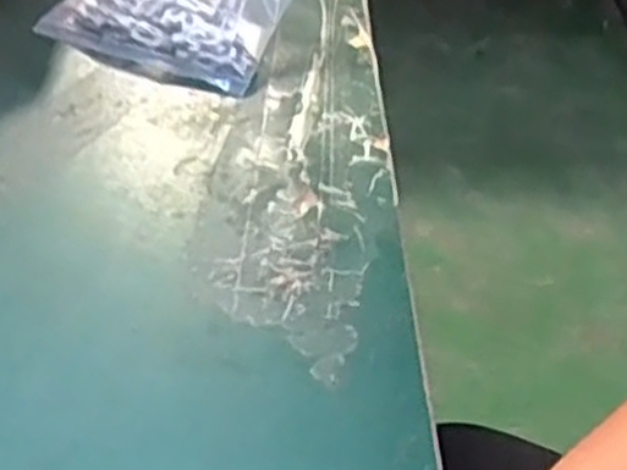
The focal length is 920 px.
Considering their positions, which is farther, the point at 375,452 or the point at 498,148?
the point at 498,148

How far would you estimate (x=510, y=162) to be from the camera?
5.463 ft

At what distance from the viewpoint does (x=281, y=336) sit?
405 mm

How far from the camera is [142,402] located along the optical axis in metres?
0.383

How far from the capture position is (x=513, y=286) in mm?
1511

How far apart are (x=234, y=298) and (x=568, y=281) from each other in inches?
47.41

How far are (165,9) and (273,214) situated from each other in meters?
0.178

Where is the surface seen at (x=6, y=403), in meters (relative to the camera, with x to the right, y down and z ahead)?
(-0.120, 0.067, 0.381)

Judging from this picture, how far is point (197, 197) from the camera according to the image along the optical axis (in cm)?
47.5

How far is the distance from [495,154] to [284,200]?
1254mm

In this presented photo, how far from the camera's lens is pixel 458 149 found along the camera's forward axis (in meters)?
1.666

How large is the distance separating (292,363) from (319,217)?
0.304 ft

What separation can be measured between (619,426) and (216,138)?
0.938 ft

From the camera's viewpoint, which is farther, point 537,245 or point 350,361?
point 537,245

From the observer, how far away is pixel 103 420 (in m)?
0.375

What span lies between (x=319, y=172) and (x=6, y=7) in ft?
0.853

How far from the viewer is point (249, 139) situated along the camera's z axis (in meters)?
0.510

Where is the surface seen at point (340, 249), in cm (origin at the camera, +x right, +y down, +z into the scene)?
(1.3, 0.7, 44.4)

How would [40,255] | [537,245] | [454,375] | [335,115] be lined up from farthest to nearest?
[537,245], [454,375], [335,115], [40,255]

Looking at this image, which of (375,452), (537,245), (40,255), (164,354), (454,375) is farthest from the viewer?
(537,245)

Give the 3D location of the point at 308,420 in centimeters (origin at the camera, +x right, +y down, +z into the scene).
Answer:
(-0.2, 7.5, 37.4)

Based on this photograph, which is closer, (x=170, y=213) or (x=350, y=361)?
(x=350, y=361)

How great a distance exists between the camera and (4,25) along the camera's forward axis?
0.598 m
